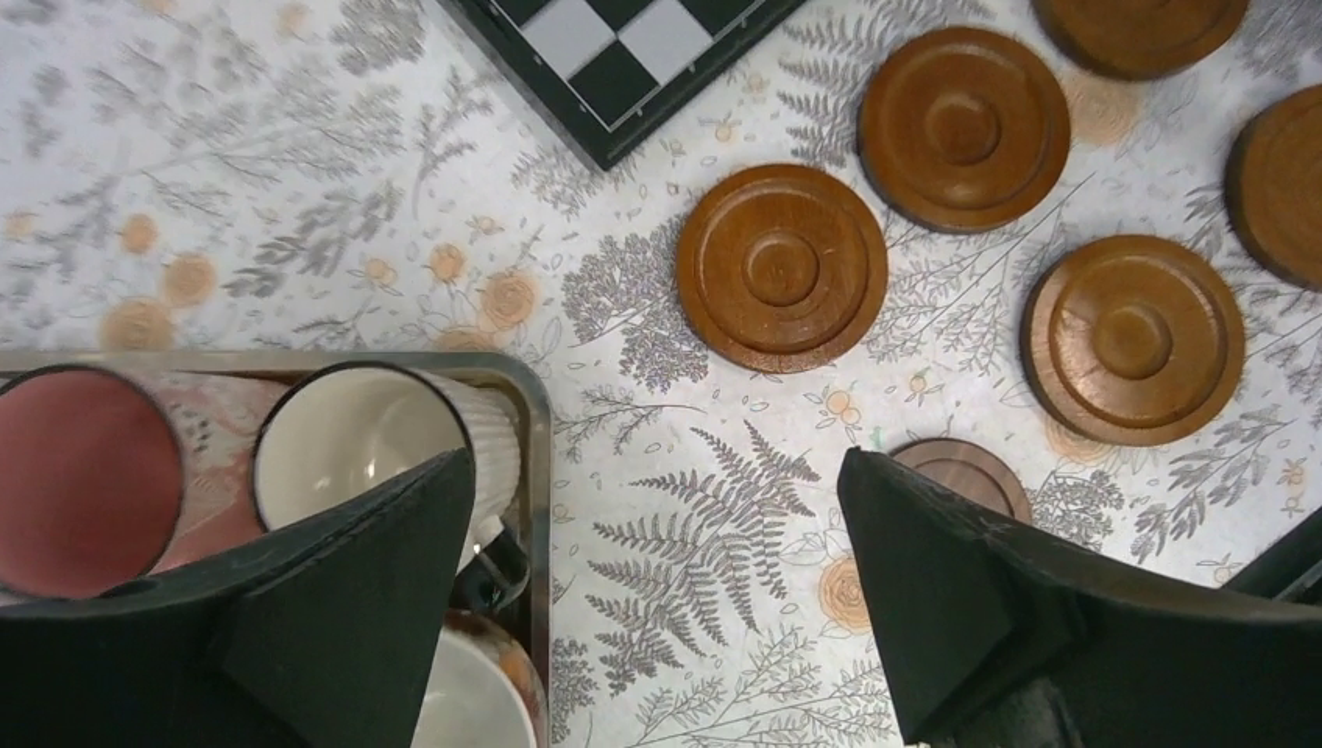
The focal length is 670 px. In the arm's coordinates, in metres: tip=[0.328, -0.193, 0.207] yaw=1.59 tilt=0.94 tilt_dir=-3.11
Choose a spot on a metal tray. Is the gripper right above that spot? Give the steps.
Metal tray: pixel (484, 370)
Where the gripper would land: (665, 441)
Error right in the image ≈ -0.093 m
Error up in the image ≈ 0.037 m
Image right, in the arm's axes = (cos(yaw), sin(yaw)) = (cos(1.59), sin(1.59)) = (-0.019, 1.000)
Image up, in the arm's axes = (-sin(yaw), cos(yaw)) = (-1.000, -0.019)
Move = error right × image right + error up × image up = -0.093 × (-0.019, 1.000) + 0.037 × (-1.000, -0.019) = (-0.035, -0.094) m
Goal = tip + move = (0.328, -0.193) + (-0.035, -0.094) = (0.293, -0.287) m
Distance to move = √((-0.035)² + (-0.094)²) = 0.100 m
Lined up (within 0.02 m)? 0.100 ≥ 0.02, so no
